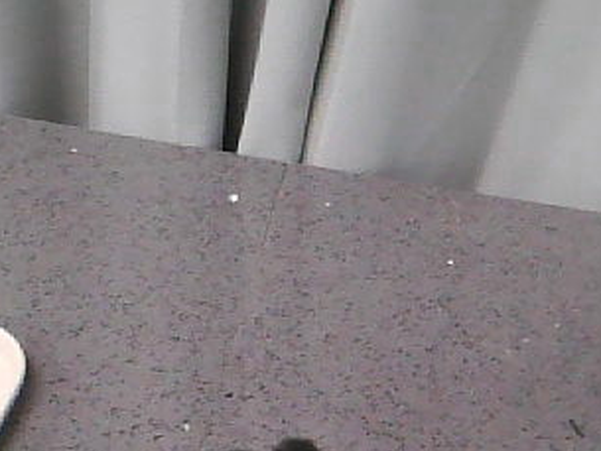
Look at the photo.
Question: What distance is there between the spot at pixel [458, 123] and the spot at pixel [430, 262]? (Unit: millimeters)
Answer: 122 mm

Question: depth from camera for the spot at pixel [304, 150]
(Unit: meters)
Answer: 0.631 m

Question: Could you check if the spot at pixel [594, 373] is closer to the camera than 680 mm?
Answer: yes

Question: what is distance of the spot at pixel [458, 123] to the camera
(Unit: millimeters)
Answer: 634 mm

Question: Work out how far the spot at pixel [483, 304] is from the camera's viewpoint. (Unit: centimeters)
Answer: 53.0 cm

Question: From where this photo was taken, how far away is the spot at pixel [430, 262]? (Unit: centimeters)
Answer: 55.4 cm

